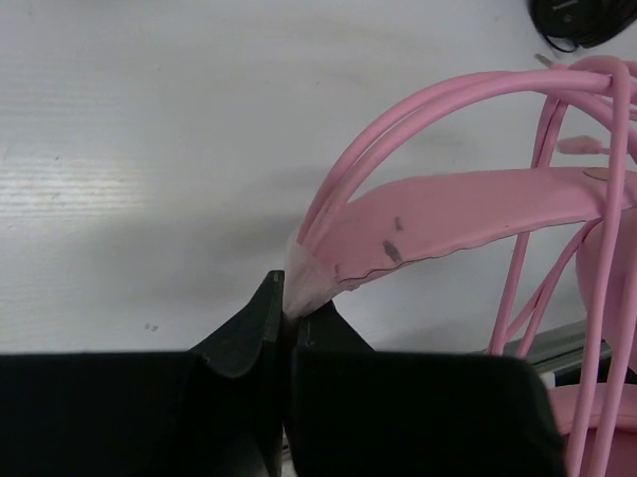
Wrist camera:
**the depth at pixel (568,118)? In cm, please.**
Approximately 48.3 centimeters.

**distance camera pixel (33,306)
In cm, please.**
That's 25.5 centimeters.

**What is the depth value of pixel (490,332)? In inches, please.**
Somewhere near 17.1 inches.

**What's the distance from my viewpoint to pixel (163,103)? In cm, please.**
It's roughly 28.5 centimeters from the lens.

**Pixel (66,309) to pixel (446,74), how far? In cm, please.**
Roughly 37.5 centimeters.

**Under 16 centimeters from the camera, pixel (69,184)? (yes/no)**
no

